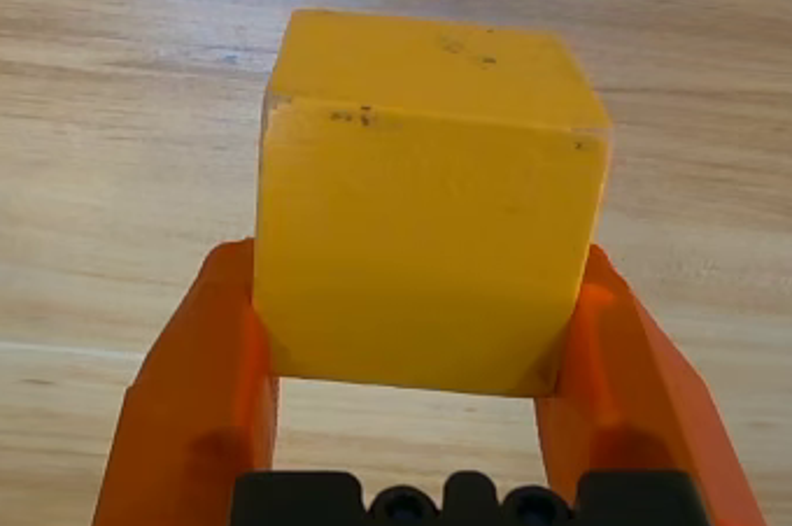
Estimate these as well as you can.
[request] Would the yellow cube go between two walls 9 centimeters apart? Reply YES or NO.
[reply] YES
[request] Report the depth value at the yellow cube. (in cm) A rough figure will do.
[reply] 11 centimeters
